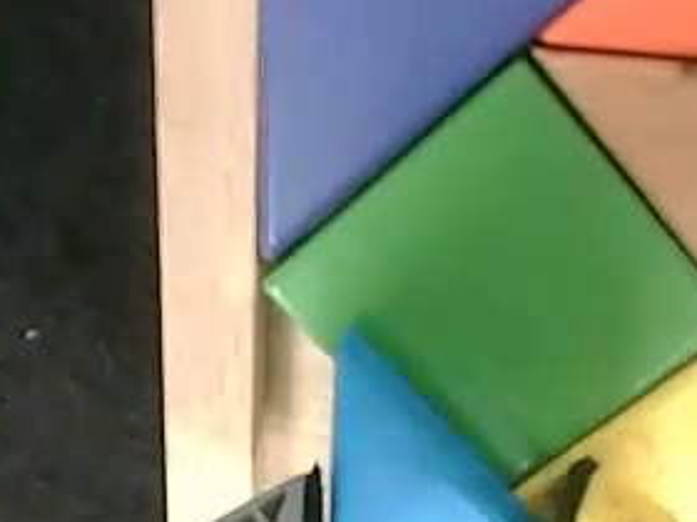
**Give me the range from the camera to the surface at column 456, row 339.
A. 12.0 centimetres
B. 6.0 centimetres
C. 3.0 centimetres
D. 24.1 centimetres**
A. 12.0 centimetres

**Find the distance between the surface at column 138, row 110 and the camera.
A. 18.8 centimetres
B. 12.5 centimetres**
B. 12.5 centimetres

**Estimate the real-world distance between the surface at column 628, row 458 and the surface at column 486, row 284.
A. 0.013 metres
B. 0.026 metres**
B. 0.026 metres

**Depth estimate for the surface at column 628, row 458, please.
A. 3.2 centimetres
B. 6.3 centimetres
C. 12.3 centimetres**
C. 12.3 centimetres

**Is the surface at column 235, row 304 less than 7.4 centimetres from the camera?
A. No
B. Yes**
A. No

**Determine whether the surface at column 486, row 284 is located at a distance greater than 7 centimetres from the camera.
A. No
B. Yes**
B. Yes

